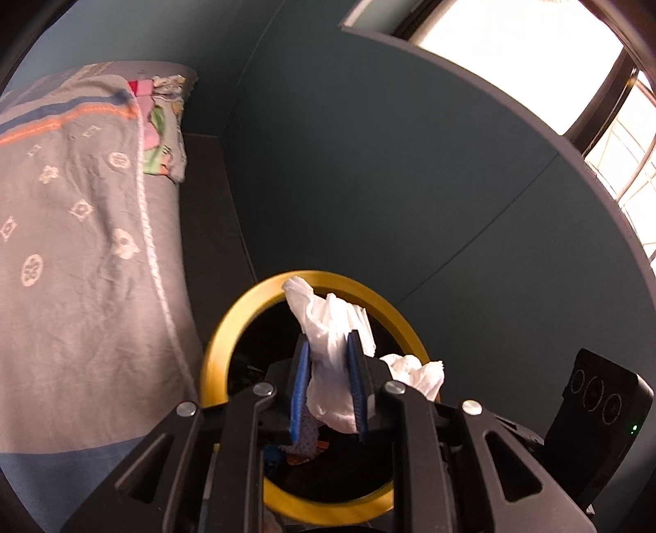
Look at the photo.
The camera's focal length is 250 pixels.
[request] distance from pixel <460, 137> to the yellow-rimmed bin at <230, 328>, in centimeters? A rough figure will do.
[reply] I'd say 40 cm.
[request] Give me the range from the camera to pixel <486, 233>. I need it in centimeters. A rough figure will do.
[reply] That's 31 cm.
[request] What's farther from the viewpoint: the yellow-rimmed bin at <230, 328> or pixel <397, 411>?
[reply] My answer is the yellow-rimmed bin at <230, 328>.
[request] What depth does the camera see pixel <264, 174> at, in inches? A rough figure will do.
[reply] Around 32 in.
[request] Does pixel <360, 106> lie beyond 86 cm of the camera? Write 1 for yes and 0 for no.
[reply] 0
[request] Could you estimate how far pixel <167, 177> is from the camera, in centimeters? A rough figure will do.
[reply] That's 36 cm.
